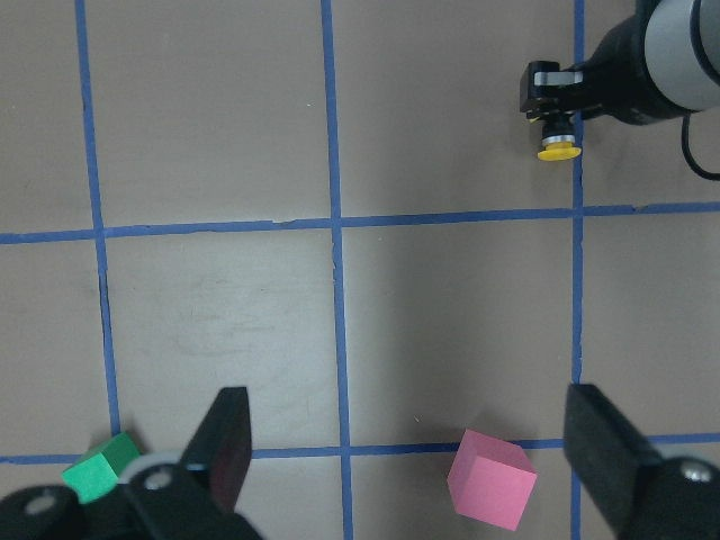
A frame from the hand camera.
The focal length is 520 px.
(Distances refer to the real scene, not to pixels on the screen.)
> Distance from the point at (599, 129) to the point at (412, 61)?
19.5 cm.
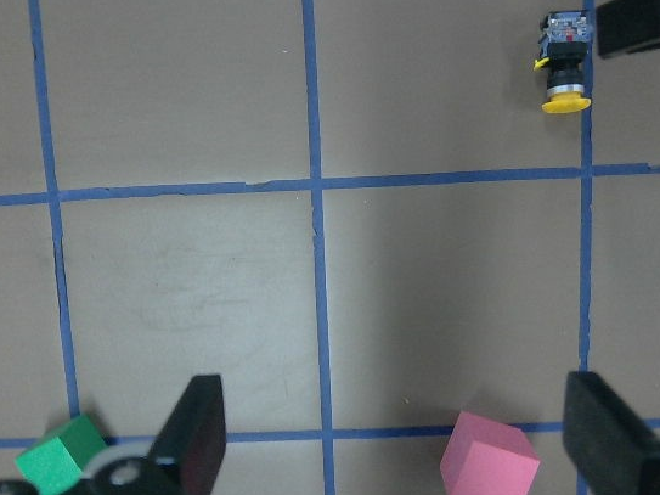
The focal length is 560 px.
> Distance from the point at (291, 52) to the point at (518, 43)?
18.5 cm.
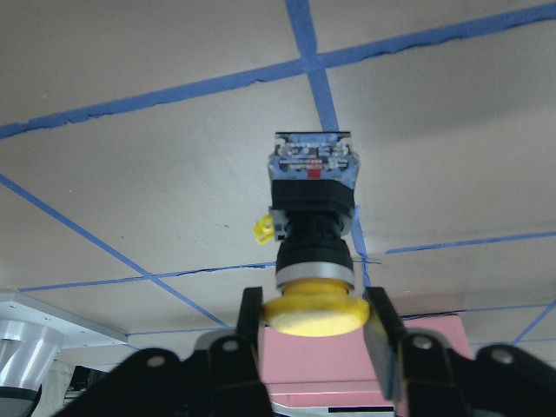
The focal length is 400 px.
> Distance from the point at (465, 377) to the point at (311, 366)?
52.2 cm.
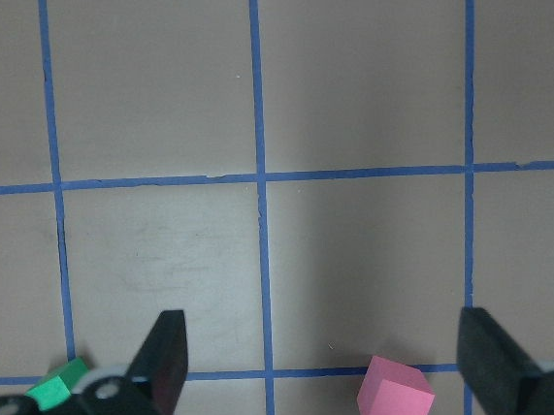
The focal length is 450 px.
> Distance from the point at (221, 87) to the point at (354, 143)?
16.4 cm.
